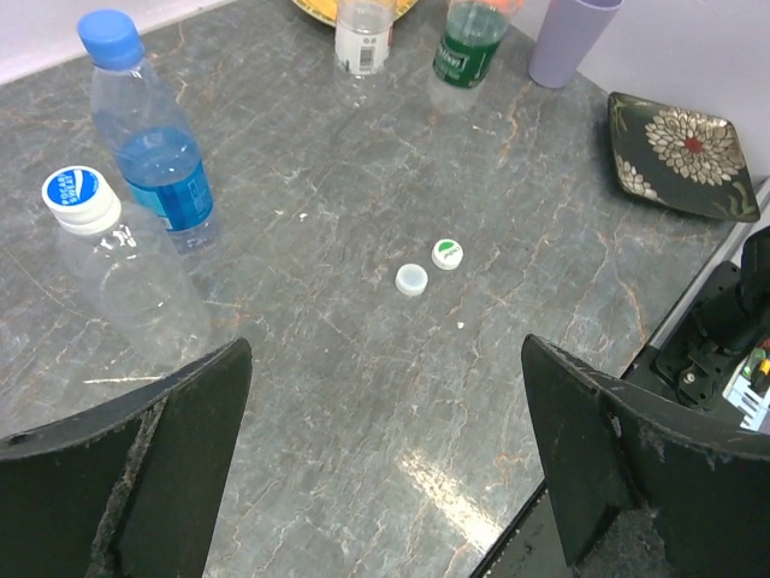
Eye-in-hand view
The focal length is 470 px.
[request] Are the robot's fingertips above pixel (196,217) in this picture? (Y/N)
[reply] N
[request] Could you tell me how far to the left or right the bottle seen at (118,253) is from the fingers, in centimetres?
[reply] 15.7 left
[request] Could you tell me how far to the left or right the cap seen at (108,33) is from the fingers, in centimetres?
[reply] 17.0 left
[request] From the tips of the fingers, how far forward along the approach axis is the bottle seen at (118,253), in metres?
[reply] 0.110
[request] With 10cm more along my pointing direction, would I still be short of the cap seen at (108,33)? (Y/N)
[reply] Y
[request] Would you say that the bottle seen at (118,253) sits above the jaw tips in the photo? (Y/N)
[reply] Y
